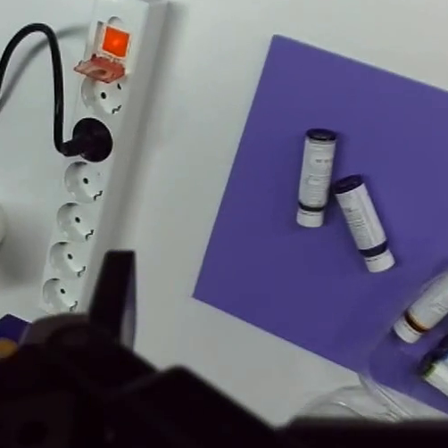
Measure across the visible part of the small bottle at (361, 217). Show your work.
Actual span ~ 8.2 cm
Opposite edges: (344, 177), (384, 270)
Span in the image = sqrt((384 - 344)**2 + (270 - 177)**2) = 101 px
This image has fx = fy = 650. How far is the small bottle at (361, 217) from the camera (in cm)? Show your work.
Distance from the camera = focal length * actual span / span in the image = 650 * 8.2 / 101 = 52.8 cm
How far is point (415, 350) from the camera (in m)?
0.559
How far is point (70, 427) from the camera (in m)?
0.115
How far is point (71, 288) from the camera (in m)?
0.633
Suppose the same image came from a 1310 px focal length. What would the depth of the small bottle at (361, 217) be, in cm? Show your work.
Distance from the camera = focal length * actual span / span in the image = 1310 * 8.2 / 101 = 106.4 cm
